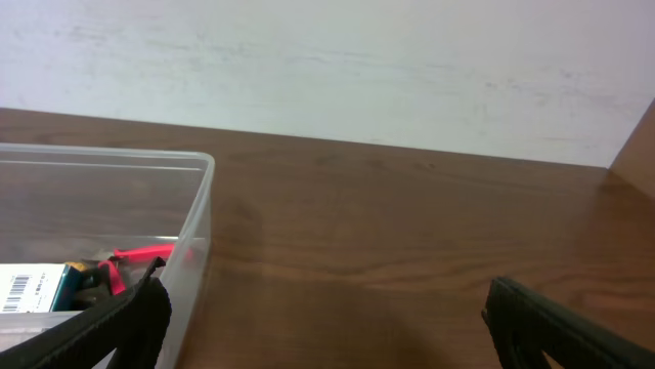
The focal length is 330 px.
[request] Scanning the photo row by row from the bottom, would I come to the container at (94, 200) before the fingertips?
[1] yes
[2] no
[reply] 2
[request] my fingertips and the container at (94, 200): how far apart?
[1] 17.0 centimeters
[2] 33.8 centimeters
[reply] 2
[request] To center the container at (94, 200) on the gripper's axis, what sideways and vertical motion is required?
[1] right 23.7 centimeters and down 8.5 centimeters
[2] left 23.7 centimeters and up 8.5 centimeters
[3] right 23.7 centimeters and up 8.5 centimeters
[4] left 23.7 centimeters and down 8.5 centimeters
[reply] 4
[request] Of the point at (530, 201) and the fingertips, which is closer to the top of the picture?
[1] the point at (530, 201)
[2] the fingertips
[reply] 1
